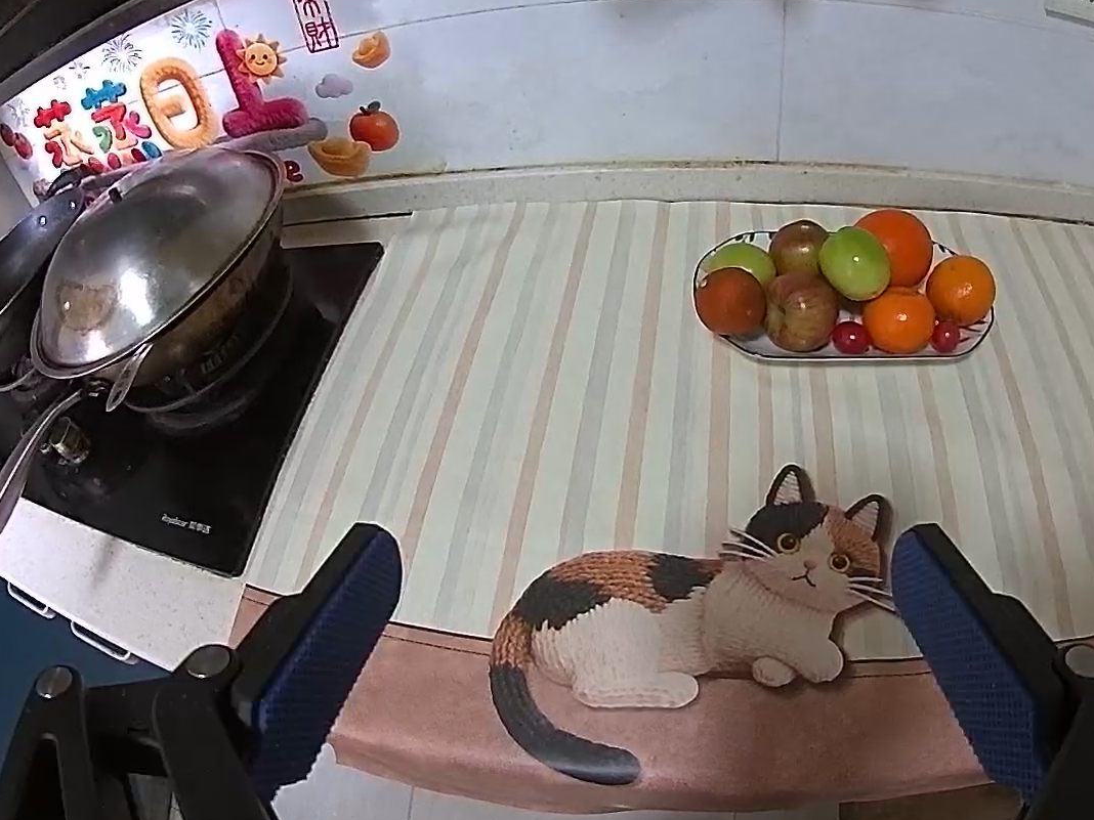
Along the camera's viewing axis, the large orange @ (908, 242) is twenty inches out.
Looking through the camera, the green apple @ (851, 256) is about nineteen inches away.
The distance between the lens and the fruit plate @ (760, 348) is twenty inches.
